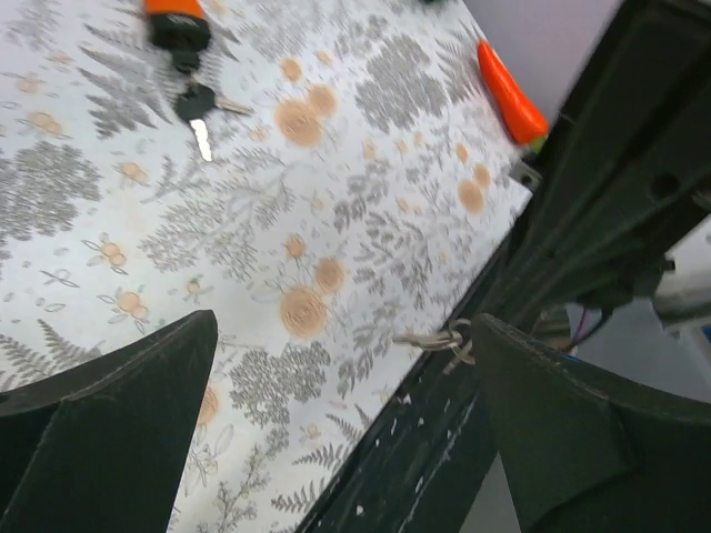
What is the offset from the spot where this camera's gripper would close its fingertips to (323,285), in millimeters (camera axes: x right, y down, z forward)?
(-18, -5, 219)

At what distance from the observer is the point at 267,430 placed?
12.37 inches

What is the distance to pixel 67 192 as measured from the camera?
0.920ft

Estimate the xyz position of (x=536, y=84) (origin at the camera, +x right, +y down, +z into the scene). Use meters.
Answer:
(0.275, -0.269, 0.627)

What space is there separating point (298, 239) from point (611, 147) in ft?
0.83

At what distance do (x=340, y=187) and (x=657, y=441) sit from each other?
360 millimetres

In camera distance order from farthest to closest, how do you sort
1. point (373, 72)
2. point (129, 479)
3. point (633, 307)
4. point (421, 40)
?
1. point (633, 307)
2. point (421, 40)
3. point (373, 72)
4. point (129, 479)

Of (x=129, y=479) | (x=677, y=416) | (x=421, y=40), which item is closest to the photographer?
(x=677, y=416)

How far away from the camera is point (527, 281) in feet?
0.54

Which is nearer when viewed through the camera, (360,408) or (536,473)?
(536,473)

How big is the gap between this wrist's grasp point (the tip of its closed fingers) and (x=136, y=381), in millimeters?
71

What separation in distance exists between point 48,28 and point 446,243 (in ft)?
1.24

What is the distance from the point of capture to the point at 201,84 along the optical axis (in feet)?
1.12

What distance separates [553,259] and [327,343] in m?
0.23

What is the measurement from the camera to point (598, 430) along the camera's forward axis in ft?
0.24

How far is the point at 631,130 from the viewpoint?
0.484 ft

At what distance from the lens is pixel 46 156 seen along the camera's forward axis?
279mm

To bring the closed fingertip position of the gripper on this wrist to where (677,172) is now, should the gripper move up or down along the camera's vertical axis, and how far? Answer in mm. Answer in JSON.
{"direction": "up", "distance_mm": 50}

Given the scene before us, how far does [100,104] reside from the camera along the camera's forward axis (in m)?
0.30

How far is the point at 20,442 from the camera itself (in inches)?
2.43

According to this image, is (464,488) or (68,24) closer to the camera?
(68,24)

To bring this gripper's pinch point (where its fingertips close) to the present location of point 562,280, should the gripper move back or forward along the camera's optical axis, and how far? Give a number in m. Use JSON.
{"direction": "forward", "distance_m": 0.038}

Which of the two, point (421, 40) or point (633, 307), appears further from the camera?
point (633, 307)

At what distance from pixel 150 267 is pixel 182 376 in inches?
7.86

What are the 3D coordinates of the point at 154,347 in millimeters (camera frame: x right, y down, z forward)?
(-48, 19, 108)

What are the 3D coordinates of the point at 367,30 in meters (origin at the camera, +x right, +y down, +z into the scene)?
(0.022, -0.263, 0.474)

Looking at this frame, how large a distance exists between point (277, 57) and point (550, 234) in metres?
0.33
